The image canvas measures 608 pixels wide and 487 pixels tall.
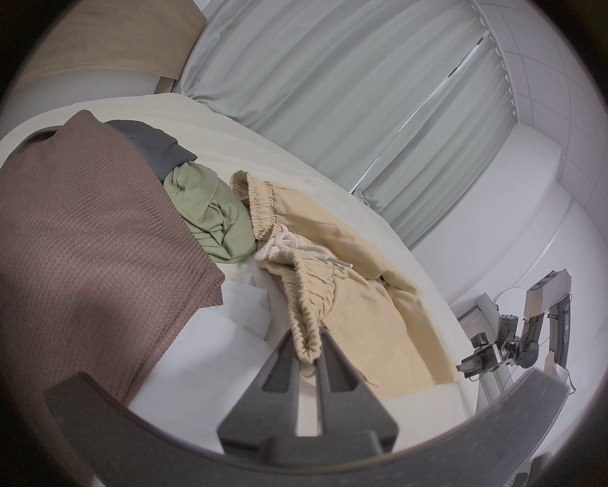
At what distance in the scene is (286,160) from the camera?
0.708 meters

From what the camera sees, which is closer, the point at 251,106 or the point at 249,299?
the point at 249,299

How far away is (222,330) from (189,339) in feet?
0.069

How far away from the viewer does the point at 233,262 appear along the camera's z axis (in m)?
0.164

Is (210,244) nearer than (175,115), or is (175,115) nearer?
(210,244)

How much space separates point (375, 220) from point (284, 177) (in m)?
0.804

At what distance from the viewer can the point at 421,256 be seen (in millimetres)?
1834

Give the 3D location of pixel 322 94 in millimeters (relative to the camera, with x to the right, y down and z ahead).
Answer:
(115, -905, 785)

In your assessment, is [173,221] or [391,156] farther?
[391,156]

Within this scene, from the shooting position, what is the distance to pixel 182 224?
114mm

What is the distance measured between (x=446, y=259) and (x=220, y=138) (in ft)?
7.750

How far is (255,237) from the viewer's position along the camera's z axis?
0.597 ft

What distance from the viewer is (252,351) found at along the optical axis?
0.317 feet

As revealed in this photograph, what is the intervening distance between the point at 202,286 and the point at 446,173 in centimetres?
207.6

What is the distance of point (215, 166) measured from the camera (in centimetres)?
26.2

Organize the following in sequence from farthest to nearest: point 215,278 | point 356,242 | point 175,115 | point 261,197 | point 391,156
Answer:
point 391,156 → point 175,115 → point 356,242 → point 261,197 → point 215,278

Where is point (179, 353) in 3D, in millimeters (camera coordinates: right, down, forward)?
(-65, 58, 63)

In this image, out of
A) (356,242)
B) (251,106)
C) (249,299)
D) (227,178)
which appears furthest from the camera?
(251,106)

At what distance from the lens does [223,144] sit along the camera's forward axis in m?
0.367

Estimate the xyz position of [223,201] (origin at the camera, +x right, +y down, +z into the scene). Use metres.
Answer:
(-0.085, -0.045, 0.159)

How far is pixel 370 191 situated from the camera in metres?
1.351

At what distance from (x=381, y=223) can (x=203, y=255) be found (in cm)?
126.0

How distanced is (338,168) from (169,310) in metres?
1.297
